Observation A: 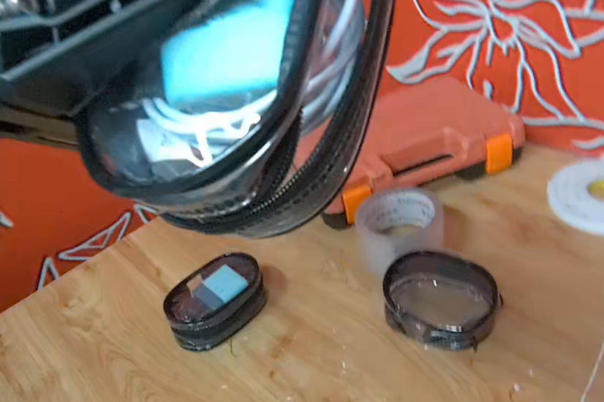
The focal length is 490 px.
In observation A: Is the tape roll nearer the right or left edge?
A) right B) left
A)
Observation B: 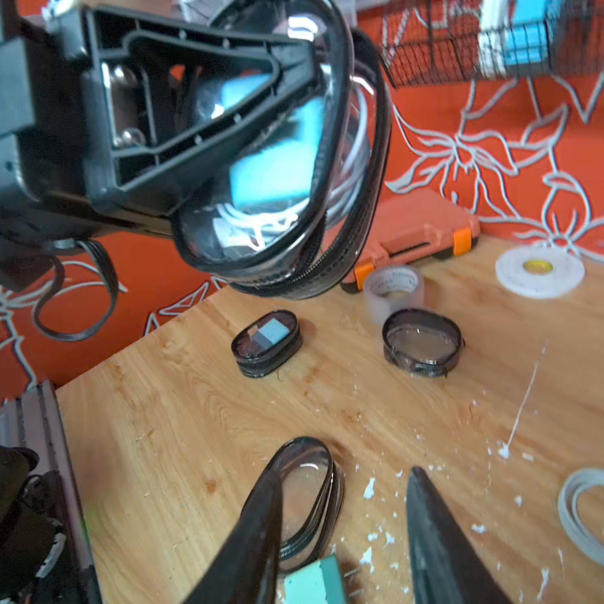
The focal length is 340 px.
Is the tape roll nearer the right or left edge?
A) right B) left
A)
